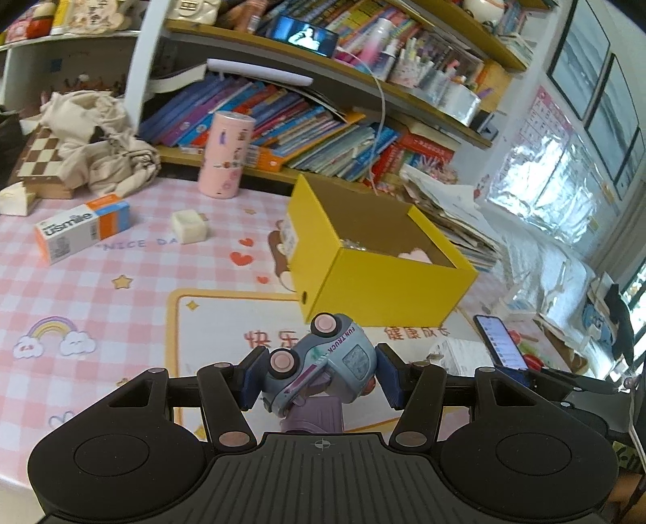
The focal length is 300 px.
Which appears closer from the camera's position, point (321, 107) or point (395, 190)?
point (321, 107)

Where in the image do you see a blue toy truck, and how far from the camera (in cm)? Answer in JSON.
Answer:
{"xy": [323, 362], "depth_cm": 12.7}

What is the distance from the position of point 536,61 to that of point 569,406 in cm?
149.1

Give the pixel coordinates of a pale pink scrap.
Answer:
(416, 256)

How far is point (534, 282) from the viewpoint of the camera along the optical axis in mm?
1375

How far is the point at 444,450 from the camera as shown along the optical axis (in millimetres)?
55

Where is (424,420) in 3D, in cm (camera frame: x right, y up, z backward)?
(2.6, -3.6, -6.8)

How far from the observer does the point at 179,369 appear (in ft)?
0.86

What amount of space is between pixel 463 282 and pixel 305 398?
0.36 m

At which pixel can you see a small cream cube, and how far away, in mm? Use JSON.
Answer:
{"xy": [188, 227], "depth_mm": 401}

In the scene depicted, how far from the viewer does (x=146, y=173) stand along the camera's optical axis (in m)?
0.48

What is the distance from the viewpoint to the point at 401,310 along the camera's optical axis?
41.2cm

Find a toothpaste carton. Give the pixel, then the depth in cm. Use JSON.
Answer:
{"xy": [81, 227], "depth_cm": 30.0}

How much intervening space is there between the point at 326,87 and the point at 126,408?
0.83m

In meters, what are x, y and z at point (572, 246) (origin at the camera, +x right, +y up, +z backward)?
(2.168, 0.279, -1.962)

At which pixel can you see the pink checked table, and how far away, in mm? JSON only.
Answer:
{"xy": [121, 306], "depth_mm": 285}

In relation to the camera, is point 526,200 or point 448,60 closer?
point 448,60

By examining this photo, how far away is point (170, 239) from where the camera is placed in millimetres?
407

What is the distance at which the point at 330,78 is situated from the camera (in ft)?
2.15

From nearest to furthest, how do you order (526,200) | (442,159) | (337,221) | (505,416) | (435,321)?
(505,416) → (435,321) → (337,221) → (442,159) → (526,200)

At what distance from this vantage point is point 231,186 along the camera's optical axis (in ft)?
1.82

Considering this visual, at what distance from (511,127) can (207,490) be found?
40.71 inches
